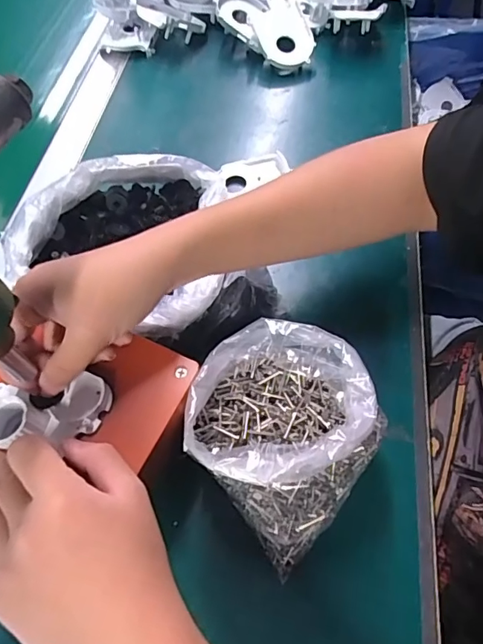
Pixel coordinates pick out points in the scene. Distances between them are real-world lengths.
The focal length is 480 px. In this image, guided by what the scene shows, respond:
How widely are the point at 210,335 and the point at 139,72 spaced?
376 mm

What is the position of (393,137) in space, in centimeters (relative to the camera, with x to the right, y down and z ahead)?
(11.1, -13.5, 33.5)

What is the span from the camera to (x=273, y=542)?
1.028 ft

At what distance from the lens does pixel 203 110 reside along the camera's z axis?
0.534m

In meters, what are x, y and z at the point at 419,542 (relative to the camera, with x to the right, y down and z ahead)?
(0.116, 0.142, 0.320)

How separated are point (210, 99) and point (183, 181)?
6.09 inches

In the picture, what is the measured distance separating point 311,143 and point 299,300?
0.638ft

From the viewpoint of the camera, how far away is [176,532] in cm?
33.6

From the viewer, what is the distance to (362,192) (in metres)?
0.320

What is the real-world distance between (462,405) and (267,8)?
51.1cm

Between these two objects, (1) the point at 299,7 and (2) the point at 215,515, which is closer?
(2) the point at 215,515

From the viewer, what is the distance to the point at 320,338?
317 millimetres

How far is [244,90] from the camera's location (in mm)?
549

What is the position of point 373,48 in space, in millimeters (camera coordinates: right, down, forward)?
(169, -350, 577)

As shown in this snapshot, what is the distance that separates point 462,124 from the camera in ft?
0.993

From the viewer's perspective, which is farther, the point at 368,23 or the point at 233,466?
the point at 368,23

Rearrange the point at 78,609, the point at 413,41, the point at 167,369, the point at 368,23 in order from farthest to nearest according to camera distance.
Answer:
the point at 413,41 > the point at 368,23 > the point at 167,369 > the point at 78,609

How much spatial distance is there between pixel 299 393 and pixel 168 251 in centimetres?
12.4

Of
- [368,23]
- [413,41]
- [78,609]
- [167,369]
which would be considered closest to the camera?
[78,609]

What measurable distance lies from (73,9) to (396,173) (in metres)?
0.927

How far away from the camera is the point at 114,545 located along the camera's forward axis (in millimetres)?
240

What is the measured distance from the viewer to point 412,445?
1.136 feet

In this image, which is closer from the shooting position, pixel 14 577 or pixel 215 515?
pixel 14 577
